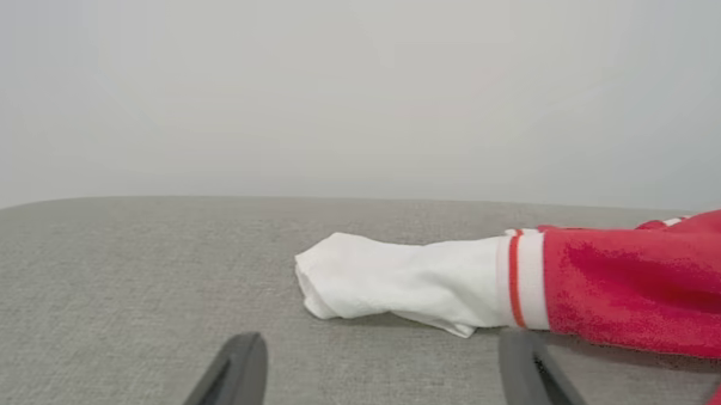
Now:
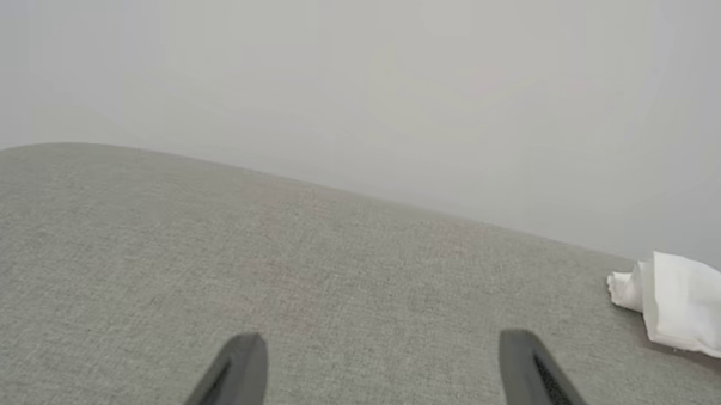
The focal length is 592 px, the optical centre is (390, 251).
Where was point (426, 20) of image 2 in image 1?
[345, 8]
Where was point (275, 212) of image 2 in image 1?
[214, 237]
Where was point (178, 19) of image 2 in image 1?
[102, 62]
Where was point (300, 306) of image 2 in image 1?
[234, 332]
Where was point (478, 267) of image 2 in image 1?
hidden
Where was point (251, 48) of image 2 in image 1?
[180, 75]
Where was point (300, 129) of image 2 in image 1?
[249, 146]
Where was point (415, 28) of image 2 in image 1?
[336, 18]
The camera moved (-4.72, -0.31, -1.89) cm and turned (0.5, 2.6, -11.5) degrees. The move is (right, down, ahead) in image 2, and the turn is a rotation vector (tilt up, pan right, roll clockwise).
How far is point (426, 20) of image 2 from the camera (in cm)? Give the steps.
In image 1: (345, 8)
Lens distortion: small
Without the rotation = (345, 8) rotated by (-0.5, -2.6, 11.5) degrees = (367, 7)
Shift in x = 367 - 426 = -59 px
Pixels from centre = 367 - 390 = -23 px
Depth = (focal length · move right - pixels from centre · move ahead) / shift = (592 · (-4.72) - (-23) · (-1.89)) / (-59) = (-2794.24 - 43.47) / (-59) = -2837.71 / (-59) = 48.1 cm
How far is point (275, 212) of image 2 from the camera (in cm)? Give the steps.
In image 1: (214, 237)
Lens distortion: small
Without the rotation = (214, 237) rotated by (-0.5, -2.6, 11.5) degrees = (191, 204)
Shift in x = 191 - 275 = -84 px
Pixels from centre = 191 - 390 = -199 px
Depth = (focal length · move right - pixels from centre · move ahead) / shift = (592 · (-4.72) - (-199) · (-1.89)) / (-84) = (-2794.24 - 376.11) / (-84) = -3170.35 / (-84) = 37.7 cm
